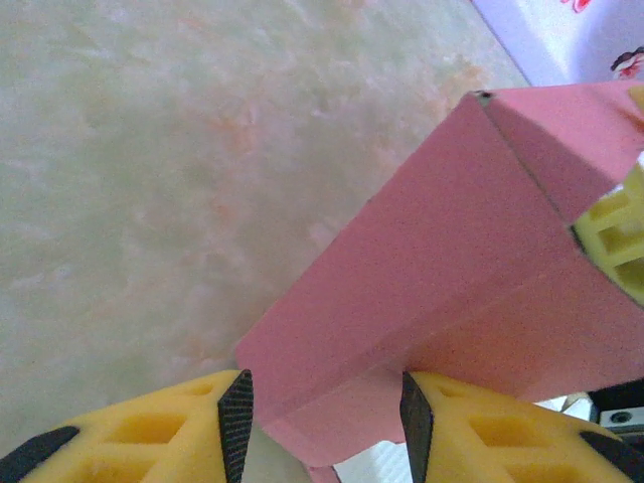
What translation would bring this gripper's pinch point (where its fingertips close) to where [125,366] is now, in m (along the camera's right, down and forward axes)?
(-0.069, 0.014, 0.041)

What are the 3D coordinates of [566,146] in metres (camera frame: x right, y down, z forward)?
(0.040, -0.015, 0.064)

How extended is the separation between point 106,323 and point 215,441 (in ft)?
0.305

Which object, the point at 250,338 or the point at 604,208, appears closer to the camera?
the point at 604,208

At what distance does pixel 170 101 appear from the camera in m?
0.191

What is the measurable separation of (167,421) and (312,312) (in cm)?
5.2

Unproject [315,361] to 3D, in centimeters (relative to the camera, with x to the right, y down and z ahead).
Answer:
(-0.2, 3.3, 10.9)

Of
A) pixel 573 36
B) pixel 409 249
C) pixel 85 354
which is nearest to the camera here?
pixel 409 249

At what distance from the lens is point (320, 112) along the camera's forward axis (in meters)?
0.257

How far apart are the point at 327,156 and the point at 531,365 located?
182 mm

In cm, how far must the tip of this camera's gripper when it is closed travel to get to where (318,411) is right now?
2.7

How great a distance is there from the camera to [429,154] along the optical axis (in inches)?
3.23

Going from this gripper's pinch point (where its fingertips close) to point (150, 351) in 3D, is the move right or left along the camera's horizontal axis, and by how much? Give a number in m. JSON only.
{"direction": "left", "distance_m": 0.064}

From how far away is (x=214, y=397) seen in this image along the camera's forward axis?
74 millimetres

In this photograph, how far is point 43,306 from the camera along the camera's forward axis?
5.10 inches

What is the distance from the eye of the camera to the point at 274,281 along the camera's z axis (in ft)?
0.608

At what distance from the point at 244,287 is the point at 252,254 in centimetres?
1.7

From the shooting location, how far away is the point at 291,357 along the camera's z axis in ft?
0.393

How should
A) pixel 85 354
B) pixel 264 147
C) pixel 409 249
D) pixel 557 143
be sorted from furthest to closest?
1. pixel 264 147
2. pixel 85 354
3. pixel 409 249
4. pixel 557 143

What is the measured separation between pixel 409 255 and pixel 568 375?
44 millimetres

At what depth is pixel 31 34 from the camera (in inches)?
6.45

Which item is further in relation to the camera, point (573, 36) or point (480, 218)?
point (573, 36)

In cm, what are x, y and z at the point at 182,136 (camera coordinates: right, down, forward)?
(-6.6, -5.0, 18.8)

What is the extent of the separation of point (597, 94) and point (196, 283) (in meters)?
0.147

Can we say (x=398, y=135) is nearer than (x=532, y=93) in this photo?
No

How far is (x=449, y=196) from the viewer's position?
78 mm

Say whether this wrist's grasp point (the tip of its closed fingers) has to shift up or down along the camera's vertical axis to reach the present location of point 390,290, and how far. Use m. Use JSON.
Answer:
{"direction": "up", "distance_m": 0.019}
